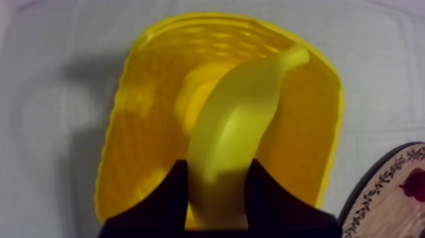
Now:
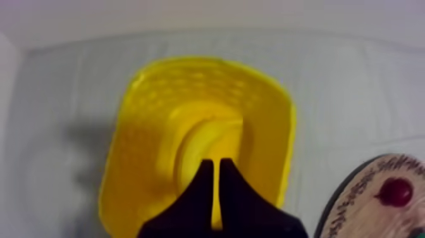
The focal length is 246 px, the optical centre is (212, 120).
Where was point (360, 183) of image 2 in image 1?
[388, 171]
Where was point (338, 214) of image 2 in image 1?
[363, 204]
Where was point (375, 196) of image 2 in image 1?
[400, 186]
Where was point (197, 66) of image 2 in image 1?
[224, 24]
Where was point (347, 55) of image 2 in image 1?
[387, 24]
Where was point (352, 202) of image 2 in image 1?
[378, 192]
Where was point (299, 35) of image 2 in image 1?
out of view
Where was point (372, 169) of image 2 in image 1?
[402, 157]
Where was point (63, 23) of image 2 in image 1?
out of view
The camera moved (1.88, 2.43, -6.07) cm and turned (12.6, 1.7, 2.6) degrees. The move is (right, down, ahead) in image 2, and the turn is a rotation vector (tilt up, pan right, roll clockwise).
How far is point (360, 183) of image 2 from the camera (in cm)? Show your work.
Same point in image 1: (388, 171)
Lens distortion: too large to triangulate
Depth ≈ 33.4 cm
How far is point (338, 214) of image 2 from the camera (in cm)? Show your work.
Same point in image 1: (363, 204)
Lens distortion: too large to triangulate
Depth ≈ 32.3 cm
